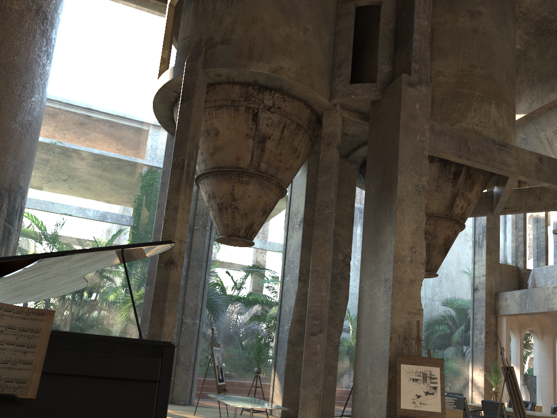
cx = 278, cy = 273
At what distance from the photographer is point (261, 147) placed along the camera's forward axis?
937cm

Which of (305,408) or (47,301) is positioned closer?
(305,408)

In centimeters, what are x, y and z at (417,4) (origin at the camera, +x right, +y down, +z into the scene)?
(257, -498, 883)

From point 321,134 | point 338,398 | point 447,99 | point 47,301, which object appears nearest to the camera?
point 321,134

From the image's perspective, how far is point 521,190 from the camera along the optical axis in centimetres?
1262

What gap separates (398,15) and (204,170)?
485cm

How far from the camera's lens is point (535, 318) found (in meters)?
15.3

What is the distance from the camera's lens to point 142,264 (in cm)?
4533

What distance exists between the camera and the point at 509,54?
11.1m

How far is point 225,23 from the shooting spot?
8.78 meters

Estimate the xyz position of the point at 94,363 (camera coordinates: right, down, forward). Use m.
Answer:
(-0.50, 0.24, 1.30)

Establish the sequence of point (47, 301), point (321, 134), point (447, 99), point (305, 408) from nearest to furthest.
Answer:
point (305, 408) → point (321, 134) → point (447, 99) → point (47, 301)

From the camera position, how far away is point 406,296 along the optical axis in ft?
25.8

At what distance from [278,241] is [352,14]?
17529 millimetres

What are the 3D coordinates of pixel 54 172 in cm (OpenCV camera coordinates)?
(-2122, -958, 4520)

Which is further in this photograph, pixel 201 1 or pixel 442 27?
pixel 442 27

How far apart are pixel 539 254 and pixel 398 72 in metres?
10.4

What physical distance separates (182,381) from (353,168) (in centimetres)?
680

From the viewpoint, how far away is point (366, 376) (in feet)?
26.6

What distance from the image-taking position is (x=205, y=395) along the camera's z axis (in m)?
39.9

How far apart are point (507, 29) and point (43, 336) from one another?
1296 cm

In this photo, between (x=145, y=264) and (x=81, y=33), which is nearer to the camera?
(x=81, y=33)

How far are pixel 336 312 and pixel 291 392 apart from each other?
2.15 meters
